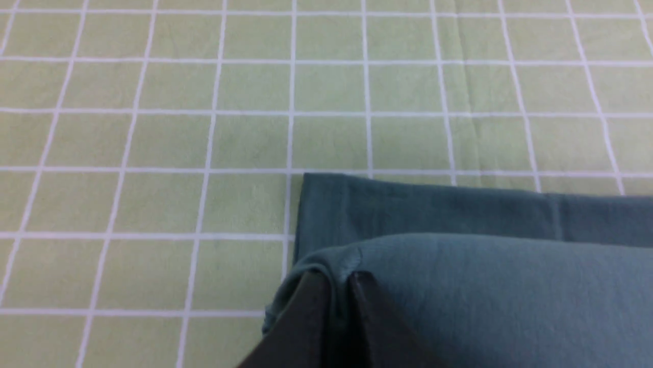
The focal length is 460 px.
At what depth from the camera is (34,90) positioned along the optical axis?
31.1 centimetres

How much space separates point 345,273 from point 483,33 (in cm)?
28.2

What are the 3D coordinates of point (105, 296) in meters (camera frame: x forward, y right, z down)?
(0.250, -0.120, 0.057)

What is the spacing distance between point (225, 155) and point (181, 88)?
6.3cm

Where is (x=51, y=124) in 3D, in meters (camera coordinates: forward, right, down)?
(0.300, -0.179, -0.042)

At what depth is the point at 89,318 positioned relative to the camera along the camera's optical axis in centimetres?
24.4

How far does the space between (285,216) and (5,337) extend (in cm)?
15.8

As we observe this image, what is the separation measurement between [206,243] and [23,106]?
163mm

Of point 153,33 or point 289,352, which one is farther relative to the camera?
point 153,33

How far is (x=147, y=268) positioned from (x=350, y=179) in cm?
12.7

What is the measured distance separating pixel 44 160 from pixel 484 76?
293mm

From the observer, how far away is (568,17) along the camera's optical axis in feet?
1.121

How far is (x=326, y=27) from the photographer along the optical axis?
339 mm

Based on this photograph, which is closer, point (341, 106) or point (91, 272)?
point (91, 272)

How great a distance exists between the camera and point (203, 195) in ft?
0.914

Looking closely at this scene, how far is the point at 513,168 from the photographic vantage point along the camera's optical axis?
28.9 cm

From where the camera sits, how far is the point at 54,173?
28.4cm

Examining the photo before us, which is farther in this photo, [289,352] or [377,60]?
[377,60]

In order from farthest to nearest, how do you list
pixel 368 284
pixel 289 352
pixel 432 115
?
pixel 432 115
pixel 368 284
pixel 289 352

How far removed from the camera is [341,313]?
104 mm

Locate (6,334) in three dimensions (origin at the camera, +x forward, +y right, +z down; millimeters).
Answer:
(239, -167, 75)

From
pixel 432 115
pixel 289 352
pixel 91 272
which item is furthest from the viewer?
pixel 432 115

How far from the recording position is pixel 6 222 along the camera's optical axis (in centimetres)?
26.8
